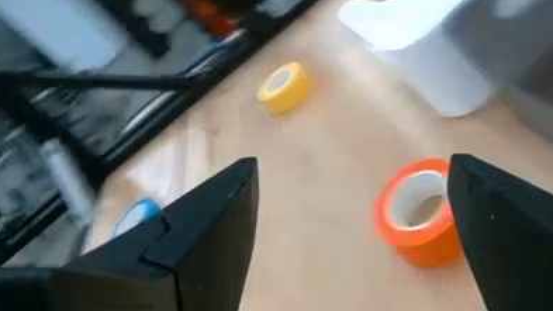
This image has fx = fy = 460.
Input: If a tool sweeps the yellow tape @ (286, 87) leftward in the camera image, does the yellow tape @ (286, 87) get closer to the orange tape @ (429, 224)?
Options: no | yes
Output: no
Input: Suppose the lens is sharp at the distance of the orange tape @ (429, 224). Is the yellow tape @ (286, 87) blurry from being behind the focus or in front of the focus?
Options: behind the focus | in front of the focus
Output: behind the focus
